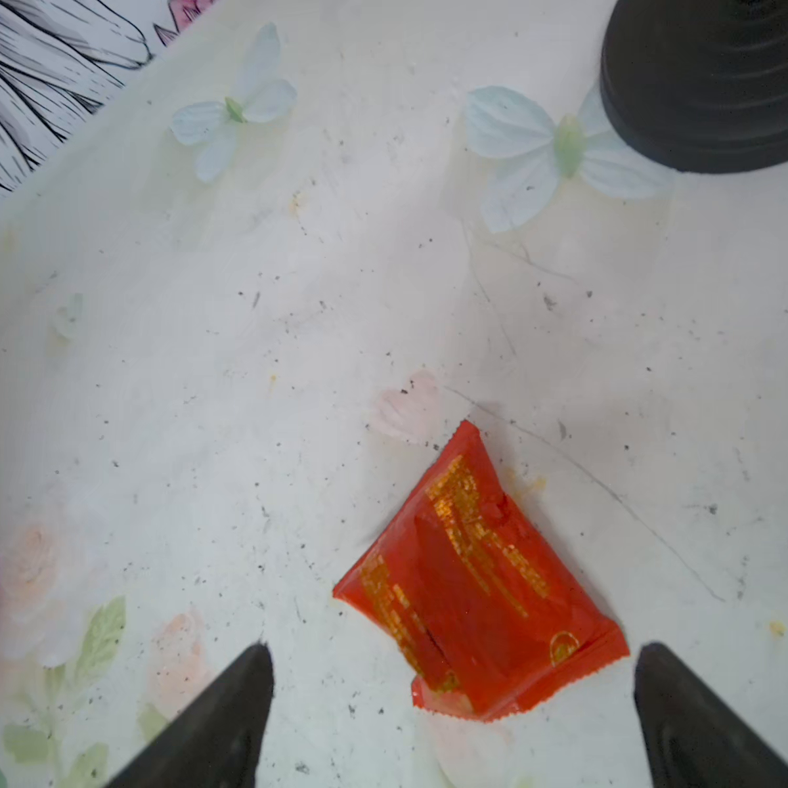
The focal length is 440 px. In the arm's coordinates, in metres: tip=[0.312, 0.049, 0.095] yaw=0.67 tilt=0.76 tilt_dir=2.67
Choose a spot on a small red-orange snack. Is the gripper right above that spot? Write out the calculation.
Small red-orange snack: at (477, 580)
Spot straight below the gripper: (518, 612)
Error right in the image ~ -0.014 m
Error up in the image ~ 0.010 m
Image right, in the arm's axes = (cos(yaw), sin(yaw)) = (cos(0.67), sin(0.67)) = (0.784, 0.621)
Image up, in the arm's axes = (-sin(yaw), cos(yaw)) = (-0.621, 0.784)
Move = error right * image right + error up * image up = -0.014 * (0.784, 0.621) + 0.010 * (-0.621, 0.784) = (-0.017, -0.001) m
Goal = tip + move = (0.312, 0.049) + (-0.017, -0.001) = (0.295, 0.048) m
Length of the move = sqrt((-0.017)**2 + (-0.001)**2) = 0.017 m
Lined up (within 0.02 m)? 0.017 < 0.02, so yes
